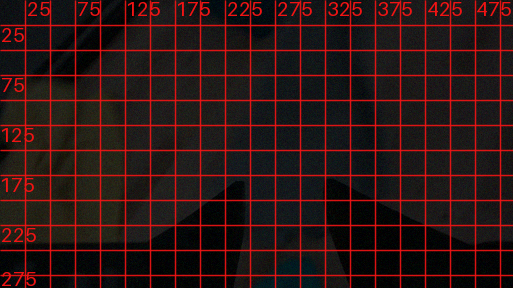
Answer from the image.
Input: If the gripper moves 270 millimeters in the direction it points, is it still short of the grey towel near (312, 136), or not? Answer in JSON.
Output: {"estimate": false}
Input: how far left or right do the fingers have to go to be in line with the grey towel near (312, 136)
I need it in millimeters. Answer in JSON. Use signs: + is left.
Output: {"left_mm": -54}
